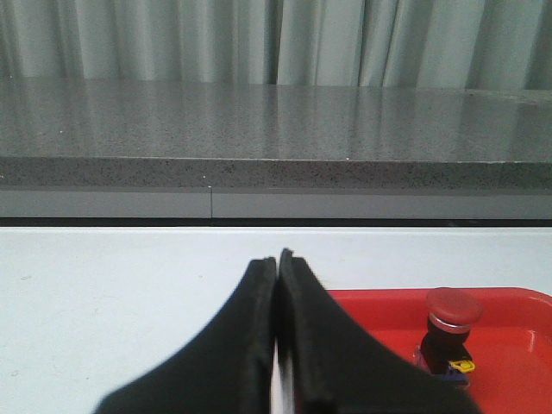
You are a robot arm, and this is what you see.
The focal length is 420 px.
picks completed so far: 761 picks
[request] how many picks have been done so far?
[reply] 761 picks
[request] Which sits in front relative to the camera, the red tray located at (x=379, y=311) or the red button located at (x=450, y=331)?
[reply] the red button
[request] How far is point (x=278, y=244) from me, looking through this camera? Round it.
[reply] 54 cm
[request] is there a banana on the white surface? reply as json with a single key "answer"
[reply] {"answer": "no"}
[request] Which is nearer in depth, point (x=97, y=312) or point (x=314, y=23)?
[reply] point (x=97, y=312)
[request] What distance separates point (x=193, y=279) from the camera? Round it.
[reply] 46 cm
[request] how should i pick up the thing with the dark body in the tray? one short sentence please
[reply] grip it gently around its dark body and lift it straight up so it clears the tray's rim.
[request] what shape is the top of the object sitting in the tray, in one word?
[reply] round
